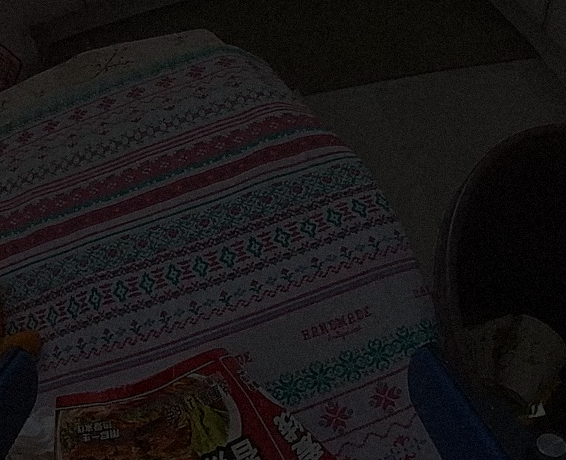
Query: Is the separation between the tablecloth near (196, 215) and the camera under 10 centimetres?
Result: No.
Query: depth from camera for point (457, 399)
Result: ~8.9 centimetres.
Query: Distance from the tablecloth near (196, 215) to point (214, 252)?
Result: ~3.3 centimetres.
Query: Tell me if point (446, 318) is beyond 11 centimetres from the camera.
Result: Yes.
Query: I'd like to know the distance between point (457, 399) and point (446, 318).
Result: ~14.8 centimetres.
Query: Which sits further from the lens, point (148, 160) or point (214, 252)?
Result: Point (148, 160).
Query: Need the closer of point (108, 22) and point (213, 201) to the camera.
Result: Point (213, 201).
